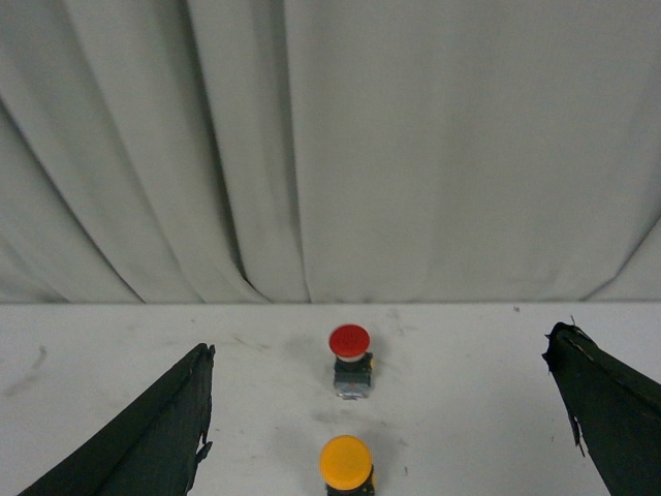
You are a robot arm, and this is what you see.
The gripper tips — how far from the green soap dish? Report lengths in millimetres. Not in this picture
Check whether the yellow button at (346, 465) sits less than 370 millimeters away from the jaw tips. Yes
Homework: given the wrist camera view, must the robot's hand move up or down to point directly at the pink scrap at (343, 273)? Can't see any pink scrap
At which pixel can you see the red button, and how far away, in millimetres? (350, 360), 371 millimeters
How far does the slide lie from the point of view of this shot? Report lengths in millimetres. Not in this picture
